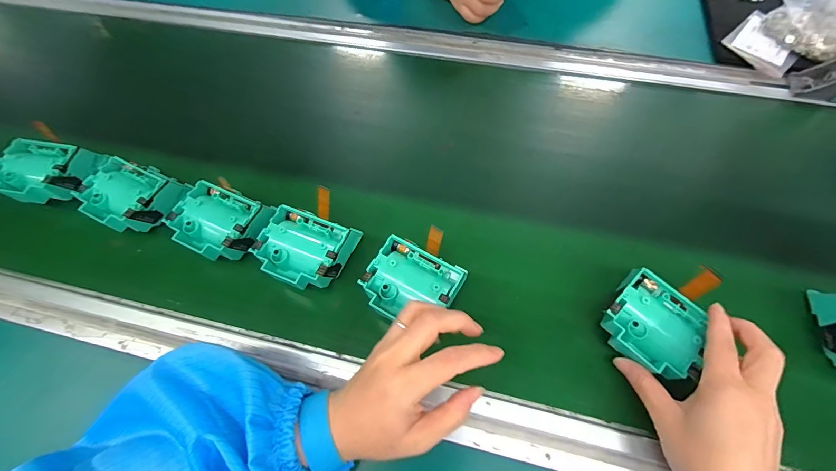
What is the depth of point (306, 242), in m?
0.32
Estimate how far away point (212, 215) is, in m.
0.34
